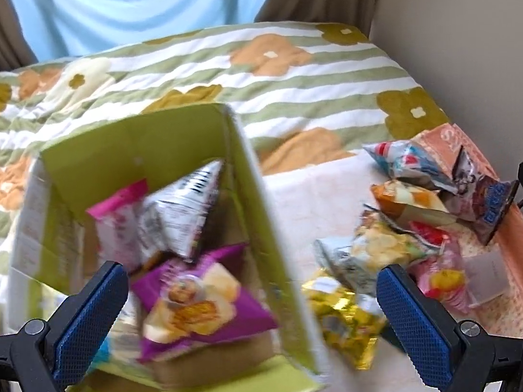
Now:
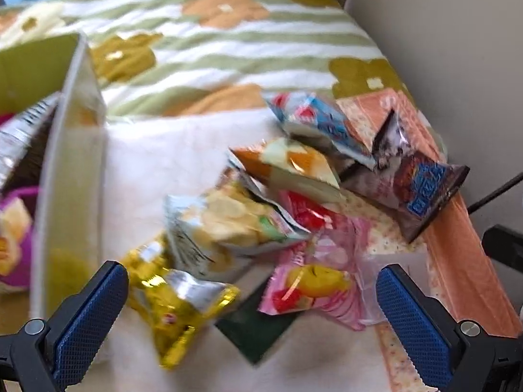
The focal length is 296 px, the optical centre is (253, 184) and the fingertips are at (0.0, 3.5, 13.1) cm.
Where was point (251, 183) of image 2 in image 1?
[387, 219]
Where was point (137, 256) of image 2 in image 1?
[316, 291]
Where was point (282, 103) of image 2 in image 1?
[384, 152]
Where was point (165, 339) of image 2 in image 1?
[360, 347]
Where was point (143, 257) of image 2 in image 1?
[323, 290]
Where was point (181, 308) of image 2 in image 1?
[369, 321]
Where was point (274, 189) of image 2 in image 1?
[403, 221]
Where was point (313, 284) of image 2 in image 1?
[447, 282]
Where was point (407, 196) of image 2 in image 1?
[482, 211]
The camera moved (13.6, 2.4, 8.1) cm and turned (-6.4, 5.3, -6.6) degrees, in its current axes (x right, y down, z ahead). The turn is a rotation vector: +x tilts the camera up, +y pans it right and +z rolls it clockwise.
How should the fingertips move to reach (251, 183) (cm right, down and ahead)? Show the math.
Same point in image 1: (387, 219)
Lens distortion: too large to triangulate
Depth ≈ 28.2 cm
Right of the camera = (x - centre x) · depth / focal length = (251 - 253) · 28.2 / 296 = -0.2 cm
Down from the camera = (y - centre y) · depth / focal length = (183 - 184) · 28.2 / 296 = -0.1 cm
From the fingertips = (right, down, depth) - fingertips = (-0.2, -0.1, 28.2) - (0.0, 3.5, 13.1) = (-0.2, -3.6, 15.1) cm
Between the fingers? no
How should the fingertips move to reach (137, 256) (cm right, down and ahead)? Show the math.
Same point in image 1: (316, 291)
Lens distortion: too large to triangulate
Depth ≈ 25.1 cm
Right of the camera ≈ -10.7 cm
Down from the camera ≈ 6.7 cm
From the fingertips = (right, down, depth) - fingertips = (-10.7, 6.7, 25.1) - (0.0, 3.5, 13.1) = (-10.7, 3.2, 12.0) cm
Between the fingers? no
